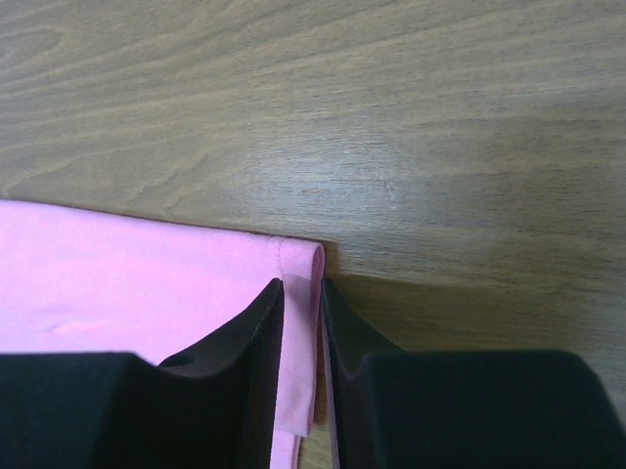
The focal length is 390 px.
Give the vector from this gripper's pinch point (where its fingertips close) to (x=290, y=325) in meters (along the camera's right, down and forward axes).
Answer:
(-0.005, 0.018, 0.012)

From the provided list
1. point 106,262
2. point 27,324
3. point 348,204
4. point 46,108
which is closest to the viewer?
point 348,204

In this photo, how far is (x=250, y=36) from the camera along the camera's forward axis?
163 millimetres

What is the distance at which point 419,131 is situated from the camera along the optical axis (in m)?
0.133

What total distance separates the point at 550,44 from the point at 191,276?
0.559ft

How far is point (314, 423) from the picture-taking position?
0.167 metres

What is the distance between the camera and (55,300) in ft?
0.847

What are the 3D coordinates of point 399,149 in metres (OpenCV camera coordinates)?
(0.030, -0.031, 0.137)

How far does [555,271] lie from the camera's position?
0.384 ft

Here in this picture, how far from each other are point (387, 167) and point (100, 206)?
0.178 meters

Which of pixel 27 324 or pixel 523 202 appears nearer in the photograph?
pixel 523 202

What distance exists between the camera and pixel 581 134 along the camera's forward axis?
0.362 feet

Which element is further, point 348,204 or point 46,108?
point 46,108

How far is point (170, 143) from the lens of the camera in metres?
0.193

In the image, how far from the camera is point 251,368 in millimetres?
74

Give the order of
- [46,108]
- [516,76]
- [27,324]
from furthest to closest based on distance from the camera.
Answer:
[27,324]
[46,108]
[516,76]

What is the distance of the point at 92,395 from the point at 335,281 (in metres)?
0.126

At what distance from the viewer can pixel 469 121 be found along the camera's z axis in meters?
0.125

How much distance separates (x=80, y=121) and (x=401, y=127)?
0.198 m

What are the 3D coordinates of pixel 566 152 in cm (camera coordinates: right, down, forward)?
(7.4, -2.5, 11.3)

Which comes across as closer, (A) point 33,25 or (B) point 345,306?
(B) point 345,306

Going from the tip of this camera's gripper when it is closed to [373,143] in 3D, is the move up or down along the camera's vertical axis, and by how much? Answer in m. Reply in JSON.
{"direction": "up", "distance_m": 0.054}

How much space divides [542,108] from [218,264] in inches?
5.55

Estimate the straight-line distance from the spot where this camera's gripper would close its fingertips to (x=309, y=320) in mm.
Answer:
16

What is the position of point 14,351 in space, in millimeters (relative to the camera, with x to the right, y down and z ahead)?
(-232, 88, 295)

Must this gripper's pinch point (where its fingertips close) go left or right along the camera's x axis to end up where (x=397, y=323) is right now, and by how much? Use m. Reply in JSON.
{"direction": "right", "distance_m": 0.036}

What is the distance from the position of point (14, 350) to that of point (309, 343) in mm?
271
